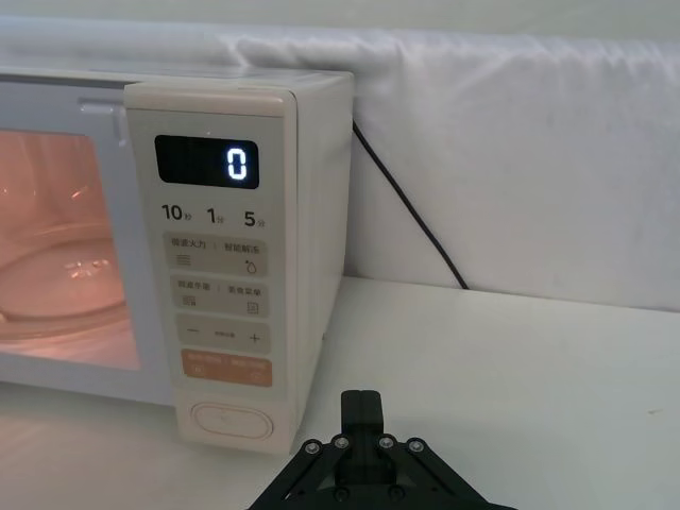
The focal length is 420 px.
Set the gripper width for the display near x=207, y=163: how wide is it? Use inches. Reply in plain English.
A grasp on the display near x=207, y=163 requires a jaw opening of about 0.9 in.
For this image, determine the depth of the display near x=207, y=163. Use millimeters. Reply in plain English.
The display near x=207, y=163 has a depth from the camera of 207 mm.
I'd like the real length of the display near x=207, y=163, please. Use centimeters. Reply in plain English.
The real-world length of the display near x=207, y=163 comes to approximately 5.3 cm.
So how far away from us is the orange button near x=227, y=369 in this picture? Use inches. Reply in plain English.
The estimated depth of the orange button near x=227, y=369 from the camera is 10.4 in.
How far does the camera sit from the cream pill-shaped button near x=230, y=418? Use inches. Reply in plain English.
The cream pill-shaped button near x=230, y=418 has a depth from the camera of 11.2 in.
